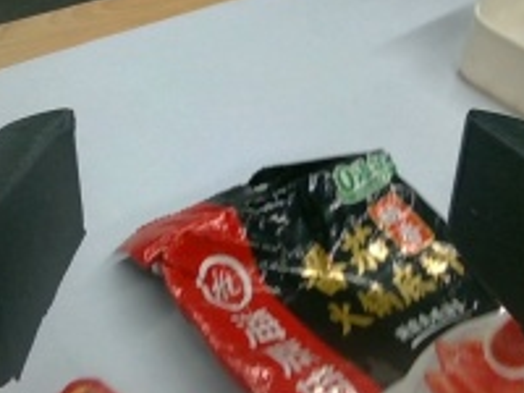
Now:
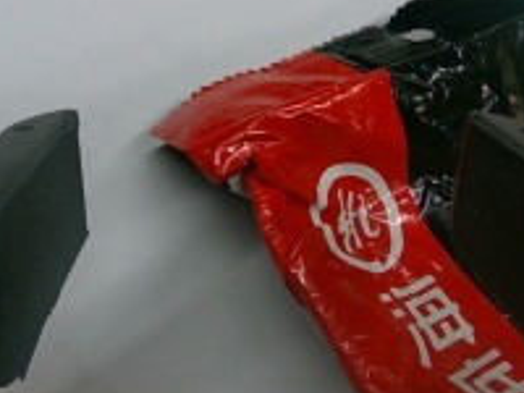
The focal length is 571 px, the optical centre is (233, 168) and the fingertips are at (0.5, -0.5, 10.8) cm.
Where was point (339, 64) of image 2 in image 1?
[215, 206]
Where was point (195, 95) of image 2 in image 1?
[138, 230]
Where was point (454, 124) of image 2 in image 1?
[280, 231]
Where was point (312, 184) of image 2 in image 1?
[197, 266]
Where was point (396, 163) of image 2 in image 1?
[246, 254]
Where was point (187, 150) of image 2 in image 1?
[131, 255]
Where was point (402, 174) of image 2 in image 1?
[249, 259]
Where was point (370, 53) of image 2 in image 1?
[233, 199]
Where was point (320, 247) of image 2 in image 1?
[201, 298]
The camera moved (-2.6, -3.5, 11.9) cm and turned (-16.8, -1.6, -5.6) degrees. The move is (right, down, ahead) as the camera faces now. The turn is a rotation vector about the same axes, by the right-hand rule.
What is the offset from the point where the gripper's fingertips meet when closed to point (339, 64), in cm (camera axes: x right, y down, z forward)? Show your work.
Same point in image 1: (215, 206)
Lens distortion: small
Without the rotation = (215, 206) rotated by (16.8, 1.6, 5.6) degrees = (235, 35)
Shift in x = 235 - 339 = -104 px
Pixels from centre = 235 - 233 = 2 px
Depth = (focal length * move right - pixels from centre * move ahead) / shift = (571 * (-2.6) - 2 * 11.9) / (-104) = (-1484.6 - 23.8) / (-104) = -1508.4 / (-104) = 14.5 cm
Right of the camera = (x - centre x) * depth / focal length = (339 - 233) * 14.5 / 571 = 2.7 cm
Down from the camera = (y - centre y) * depth / focal length = (64 - 168) * 14.5 / 571 = -2.6 cm
Offset = (right, down, depth) - fingertips = (2.7, -2.6, 14.5) - (0.5, -0.5, 10.8) = (2.2, -2.1, 3.7) cm
Between the fingers? no
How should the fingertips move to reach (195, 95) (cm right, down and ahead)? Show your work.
Same point in image 1: (138, 230)
Lens distortion: small
Without the rotation = (138, 230) rotated by (16.8, 1.6, 5.6) degrees = (156, 52)
Shift in y = 52 - 95 = -43 px
Pixels from centre = 52 - 168 = -116 px
Depth = (focal length * move down - pixels from centre * move ahead) / shift = (571 * (-3.5) - (-116) * 11.9) / (-43) = (-1998.5 - (-1380.4)) / (-43) = -618.1 / (-43) = 14.4 cm
Right of the camera = (x - centre x) * depth / focal length = (195 - 233) * 14.4 / 571 = -1.0 cm
Down from the camera = (y - centre y) * depth / focal length = (95 - 168) * 14.4 / 571 = -1.8 cm
Offset = (right, down, depth) - fingertips = (-1.0, -1.8, 14.4) - (0.5, -0.5, 10.8) = (-1.5, -1.3, 3.6) cm
Between the fingers? no
